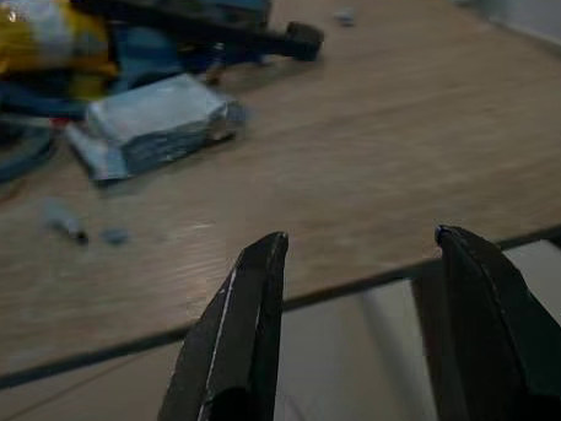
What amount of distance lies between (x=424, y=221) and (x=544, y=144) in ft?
0.332

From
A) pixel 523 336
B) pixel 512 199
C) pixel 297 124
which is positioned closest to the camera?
pixel 523 336

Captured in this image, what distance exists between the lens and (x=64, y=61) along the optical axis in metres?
0.373

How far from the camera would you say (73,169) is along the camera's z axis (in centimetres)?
32.1

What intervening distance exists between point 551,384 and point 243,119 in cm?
30.4

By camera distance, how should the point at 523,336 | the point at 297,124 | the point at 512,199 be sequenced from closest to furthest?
the point at 523,336
the point at 512,199
the point at 297,124

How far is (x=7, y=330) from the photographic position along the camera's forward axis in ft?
0.747

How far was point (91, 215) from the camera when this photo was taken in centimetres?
28.4

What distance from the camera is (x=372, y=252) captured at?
230 millimetres

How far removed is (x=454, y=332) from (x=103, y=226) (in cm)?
21.9

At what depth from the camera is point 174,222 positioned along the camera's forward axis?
0.888 ft

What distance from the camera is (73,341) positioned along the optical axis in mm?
218

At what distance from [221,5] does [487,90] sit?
0.252 m

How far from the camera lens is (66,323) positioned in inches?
8.92

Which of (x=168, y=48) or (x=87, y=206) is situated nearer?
(x=87, y=206)

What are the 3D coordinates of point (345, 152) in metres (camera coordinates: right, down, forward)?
(0.040, -0.035, 0.302)

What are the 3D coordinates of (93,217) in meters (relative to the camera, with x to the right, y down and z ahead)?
(-0.101, 0.003, 0.283)

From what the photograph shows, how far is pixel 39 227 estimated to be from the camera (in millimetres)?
283

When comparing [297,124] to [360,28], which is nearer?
[297,124]

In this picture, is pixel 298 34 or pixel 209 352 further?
pixel 298 34

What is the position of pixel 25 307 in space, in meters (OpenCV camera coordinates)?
(-0.113, 0.043, 0.238)

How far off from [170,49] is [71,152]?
4.84 inches

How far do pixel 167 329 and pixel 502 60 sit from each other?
0.321 metres
